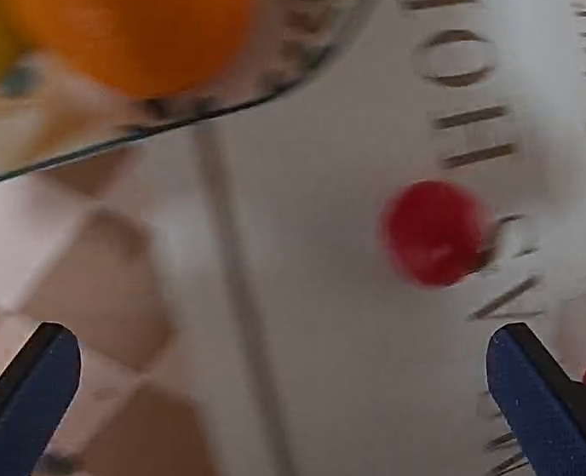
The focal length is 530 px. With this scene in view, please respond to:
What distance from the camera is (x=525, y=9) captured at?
0.160 metres

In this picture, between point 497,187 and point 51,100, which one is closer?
point 51,100

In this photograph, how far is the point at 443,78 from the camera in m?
0.161

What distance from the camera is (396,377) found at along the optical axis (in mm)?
174

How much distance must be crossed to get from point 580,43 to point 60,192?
0.626 ft

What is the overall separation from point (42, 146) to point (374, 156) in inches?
3.98

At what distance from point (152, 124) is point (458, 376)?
132 millimetres

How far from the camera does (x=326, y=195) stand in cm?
16.3

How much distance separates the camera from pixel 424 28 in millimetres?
158

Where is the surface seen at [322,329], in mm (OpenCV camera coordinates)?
(10, 30, 169)

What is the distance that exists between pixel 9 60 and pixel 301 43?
80 mm

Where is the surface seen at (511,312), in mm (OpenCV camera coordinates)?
(77, 28, 174)

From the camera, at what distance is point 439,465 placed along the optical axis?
0.181 m

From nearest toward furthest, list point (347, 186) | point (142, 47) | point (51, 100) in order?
1. point (142, 47)
2. point (51, 100)
3. point (347, 186)

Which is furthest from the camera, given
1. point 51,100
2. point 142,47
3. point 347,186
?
point 347,186

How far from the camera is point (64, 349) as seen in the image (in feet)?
0.324

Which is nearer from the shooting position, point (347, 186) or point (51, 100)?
point (51, 100)

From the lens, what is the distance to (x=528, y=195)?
16.9 cm

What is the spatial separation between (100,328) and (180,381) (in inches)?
1.26

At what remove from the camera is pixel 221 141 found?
15.8 centimetres

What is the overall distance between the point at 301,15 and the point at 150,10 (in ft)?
0.187

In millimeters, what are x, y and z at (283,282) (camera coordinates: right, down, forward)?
(-3, 14, 166)

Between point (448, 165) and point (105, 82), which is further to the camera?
point (448, 165)
